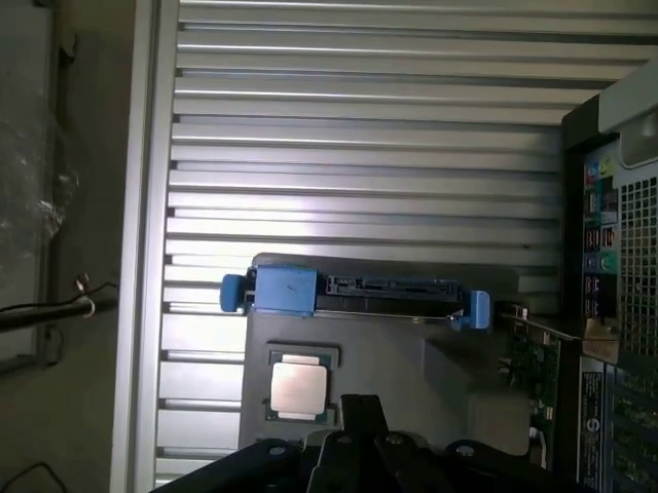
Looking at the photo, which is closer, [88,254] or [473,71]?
[473,71]

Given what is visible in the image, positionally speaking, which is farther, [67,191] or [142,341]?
[67,191]

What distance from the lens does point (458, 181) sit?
0.335 m

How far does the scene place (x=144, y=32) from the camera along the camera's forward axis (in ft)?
1.133

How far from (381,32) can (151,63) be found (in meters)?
0.200

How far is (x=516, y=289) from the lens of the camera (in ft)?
1.073

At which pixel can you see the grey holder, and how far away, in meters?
(500, 419), 0.185 meters

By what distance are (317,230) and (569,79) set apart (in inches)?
9.78

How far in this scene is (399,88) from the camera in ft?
1.114

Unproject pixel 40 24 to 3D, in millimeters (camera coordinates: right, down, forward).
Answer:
(-789, -624, 1099)

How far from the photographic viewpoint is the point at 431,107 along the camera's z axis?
338 mm

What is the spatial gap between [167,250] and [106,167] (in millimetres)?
994

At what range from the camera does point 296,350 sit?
1.039 feet

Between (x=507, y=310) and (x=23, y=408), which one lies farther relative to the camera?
(x=23, y=408)

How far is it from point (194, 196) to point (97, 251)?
0.975 m

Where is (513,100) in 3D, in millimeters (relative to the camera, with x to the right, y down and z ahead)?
(156, -127, 337)

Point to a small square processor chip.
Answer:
[299,388]

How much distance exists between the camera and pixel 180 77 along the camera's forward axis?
0.346 m

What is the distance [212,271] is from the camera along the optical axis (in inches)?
13.20
